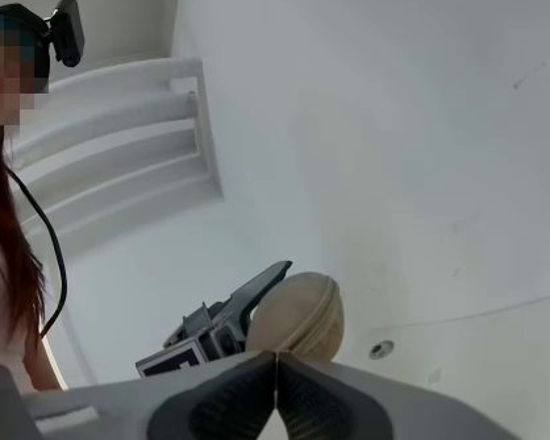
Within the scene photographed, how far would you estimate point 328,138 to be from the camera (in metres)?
0.474

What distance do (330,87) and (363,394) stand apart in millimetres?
528

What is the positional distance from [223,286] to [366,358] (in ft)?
2.354

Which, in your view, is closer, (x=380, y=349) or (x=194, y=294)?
(x=380, y=349)

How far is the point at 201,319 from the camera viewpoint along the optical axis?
0.176 m

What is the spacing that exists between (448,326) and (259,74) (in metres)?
0.850

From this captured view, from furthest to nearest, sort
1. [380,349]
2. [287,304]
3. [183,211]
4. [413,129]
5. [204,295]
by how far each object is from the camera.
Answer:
[183,211] → [204,295] → [380,349] → [413,129] → [287,304]

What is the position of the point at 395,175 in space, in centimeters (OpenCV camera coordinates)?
(23.9, -9.5, 36.7)

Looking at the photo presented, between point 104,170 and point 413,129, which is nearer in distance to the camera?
point 413,129

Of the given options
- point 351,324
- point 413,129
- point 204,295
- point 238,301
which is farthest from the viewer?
point 204,295

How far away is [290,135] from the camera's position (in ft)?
1.877

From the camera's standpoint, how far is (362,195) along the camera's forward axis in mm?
441

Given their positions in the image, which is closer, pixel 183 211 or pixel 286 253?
pixel 286 253

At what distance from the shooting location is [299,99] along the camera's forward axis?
1.642ft

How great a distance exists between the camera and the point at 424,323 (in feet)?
1.188

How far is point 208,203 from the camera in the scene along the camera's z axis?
1.098m

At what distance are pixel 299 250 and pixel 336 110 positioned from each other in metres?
0.452

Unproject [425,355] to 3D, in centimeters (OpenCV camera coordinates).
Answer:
(32.0, 26.9, 29.5)

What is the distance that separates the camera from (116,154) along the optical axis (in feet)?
3.125

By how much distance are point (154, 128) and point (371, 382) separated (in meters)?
1.322

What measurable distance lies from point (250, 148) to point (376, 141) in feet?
1.606

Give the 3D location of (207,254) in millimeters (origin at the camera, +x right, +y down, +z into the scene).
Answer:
(-343, 170, 964)

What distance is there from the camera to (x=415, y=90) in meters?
0.287
